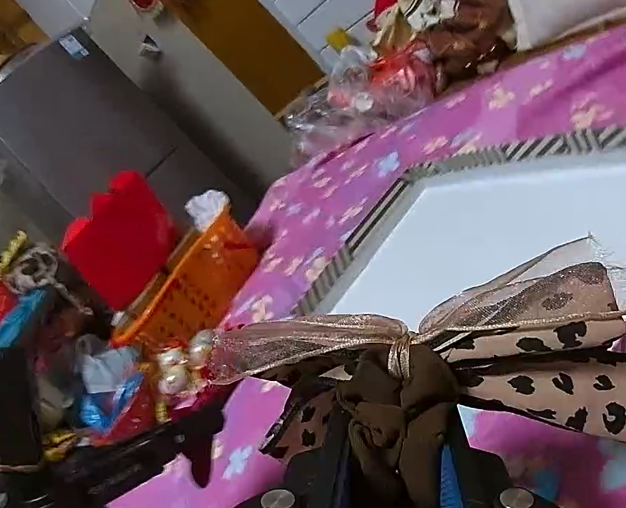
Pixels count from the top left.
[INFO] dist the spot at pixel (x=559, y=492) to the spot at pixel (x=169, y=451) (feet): 0.7
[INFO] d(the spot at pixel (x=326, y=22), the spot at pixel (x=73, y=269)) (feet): 3.6
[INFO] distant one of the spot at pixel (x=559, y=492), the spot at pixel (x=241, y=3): spot at pixel (x=241, y=3)
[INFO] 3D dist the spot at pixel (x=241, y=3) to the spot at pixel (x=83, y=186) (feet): 2.6
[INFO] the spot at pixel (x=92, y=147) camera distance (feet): 4.5
